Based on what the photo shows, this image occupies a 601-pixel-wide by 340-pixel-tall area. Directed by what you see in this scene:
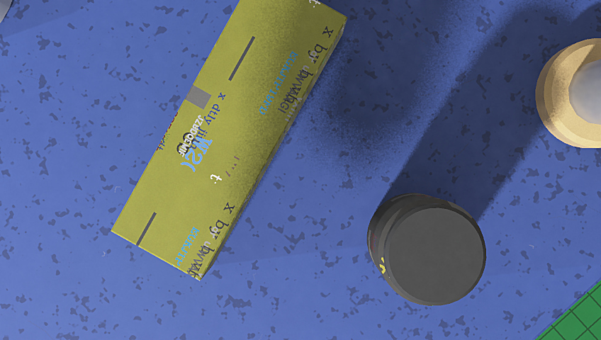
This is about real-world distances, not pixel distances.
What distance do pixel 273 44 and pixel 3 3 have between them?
19.5 centimetres

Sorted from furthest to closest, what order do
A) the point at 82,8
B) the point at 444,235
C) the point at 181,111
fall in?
the point at 82,8 > the point at 181,111 > the point at 444,235

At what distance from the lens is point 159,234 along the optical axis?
2.188 feet

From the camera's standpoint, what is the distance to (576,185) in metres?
0.764

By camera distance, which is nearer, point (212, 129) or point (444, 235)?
point (444, 235)

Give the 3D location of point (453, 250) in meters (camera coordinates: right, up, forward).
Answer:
(0.083, -0.044, 0.626)

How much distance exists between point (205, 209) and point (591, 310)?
101.6 cm

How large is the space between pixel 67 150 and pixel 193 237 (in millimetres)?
144

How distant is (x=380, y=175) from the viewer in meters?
0.764

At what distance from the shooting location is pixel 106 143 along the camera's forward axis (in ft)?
2.505

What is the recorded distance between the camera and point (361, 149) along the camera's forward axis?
2.505 ft

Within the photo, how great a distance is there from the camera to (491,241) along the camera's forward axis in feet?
2.507

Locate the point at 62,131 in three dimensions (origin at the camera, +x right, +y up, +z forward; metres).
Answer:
(-0.158, 0.026, 0.763)

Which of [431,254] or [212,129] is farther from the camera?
[212,129]

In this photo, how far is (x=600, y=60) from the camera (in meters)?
0.682

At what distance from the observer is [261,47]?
2.184ft

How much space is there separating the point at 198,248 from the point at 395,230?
119mm

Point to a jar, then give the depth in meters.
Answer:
(427, 248), 0.626 meters
